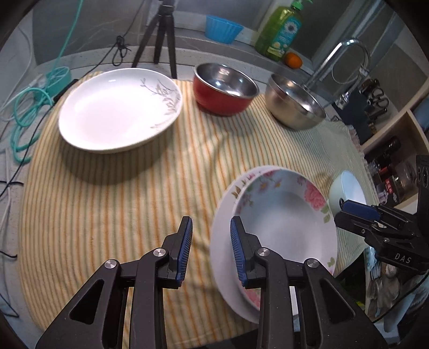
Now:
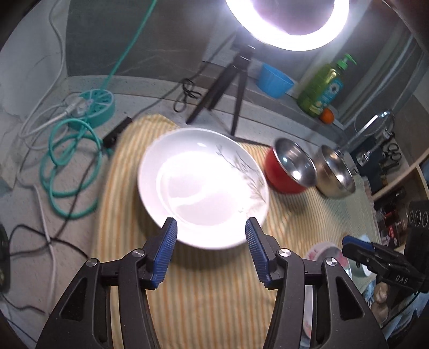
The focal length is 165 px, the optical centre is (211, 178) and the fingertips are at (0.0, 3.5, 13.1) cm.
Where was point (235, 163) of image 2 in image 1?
[157, 90]
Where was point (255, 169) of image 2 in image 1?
[173, 89]
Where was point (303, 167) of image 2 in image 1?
[239, 83]
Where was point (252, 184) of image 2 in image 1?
[171, 102]
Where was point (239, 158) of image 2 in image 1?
[161, 85]
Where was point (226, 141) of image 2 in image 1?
[149, 74]
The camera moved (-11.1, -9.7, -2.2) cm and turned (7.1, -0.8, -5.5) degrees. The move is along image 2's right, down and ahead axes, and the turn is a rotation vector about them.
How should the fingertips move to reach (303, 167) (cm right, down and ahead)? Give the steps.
Same point in image 1: (239, 83)
Lens distortion: too large to triangulate
Depth by eye ≈ 29.9 cm
Right of the camera ≈ 18.9 cm
Down from the camera ≈ -2.3 cm
From the fingertips = (right, down, depth) − fingertips = (18.9, -2.3, 29.9) − (0.0, 3.5, 13.1) = (18.9, -5.8, 16.8) cm
If I closed now, would that point be between the fingertips? no
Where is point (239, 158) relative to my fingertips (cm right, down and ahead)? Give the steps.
Same point in image 1: (161, 85)
Lens distortion: too large to triangulate
Depth by eye ≈ 26.9 cm
Right of the camera = (x − centre x) × depth ÷ focal length = (239 − 211) × 26.9 ÷ 165 = 4.6 cm
Down from the camera = (y − centre y) × depth ÷ focal length = (158 − 178) × 26.9 ÷ 165 = -3.3 cm
From the fingertips = (right, down, depth) − fingertips = (4.6, -3.3, 26.9) − (0.0, 3.5, 13.1) = (4.6, -6.8, 13.8) cm
If I closed now, would that point be between the fingertips? no
